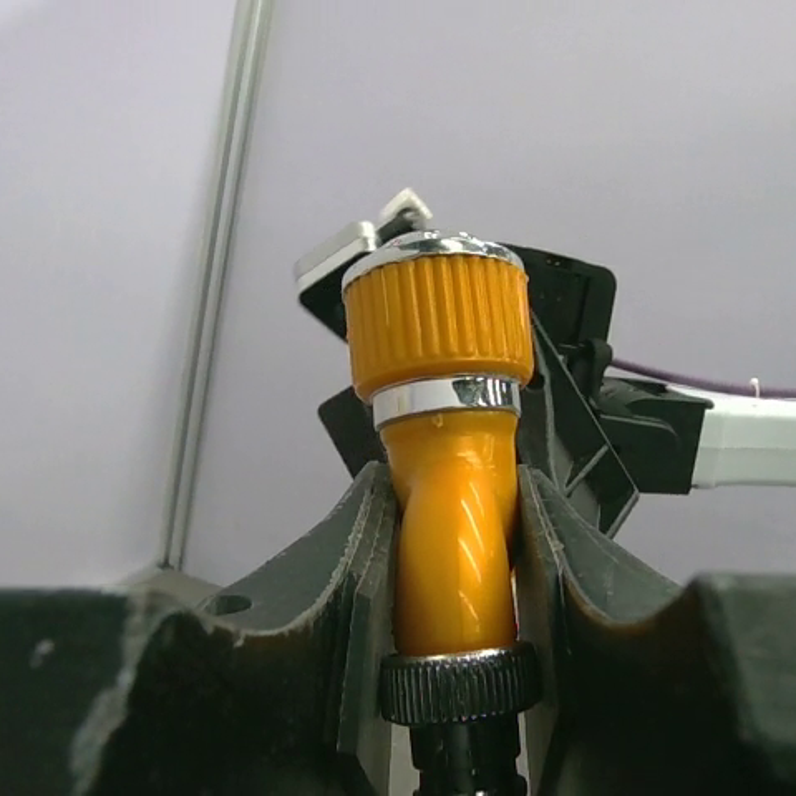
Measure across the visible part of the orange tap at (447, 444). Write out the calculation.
True size ~ 7.7 cm
Edge pixels: (430, 233), (465, 651)
Size in pixels = sqrt((465 - 430)**2 + (651 - 233)**2) = 419 px
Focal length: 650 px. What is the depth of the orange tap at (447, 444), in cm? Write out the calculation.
Distance from the camera = focal length * true size / size in pixels = 650 * 7.7 / 419 = 11.9 cm
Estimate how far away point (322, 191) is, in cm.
85.0
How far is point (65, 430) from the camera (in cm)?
72.6
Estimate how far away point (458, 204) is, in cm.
80.8
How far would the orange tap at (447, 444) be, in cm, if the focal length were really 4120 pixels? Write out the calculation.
Distance from the camera = focal length * true size / size in pixels = 4120 * 7.7 / 419 = 75.7 cm
